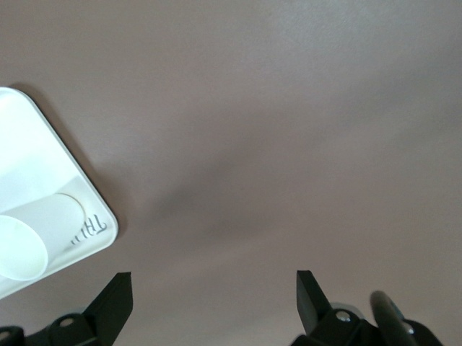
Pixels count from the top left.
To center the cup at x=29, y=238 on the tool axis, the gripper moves 211 millimetres to the left and 27 millimetres down.
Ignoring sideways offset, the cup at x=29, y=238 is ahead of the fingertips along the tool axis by 140 millimetres.
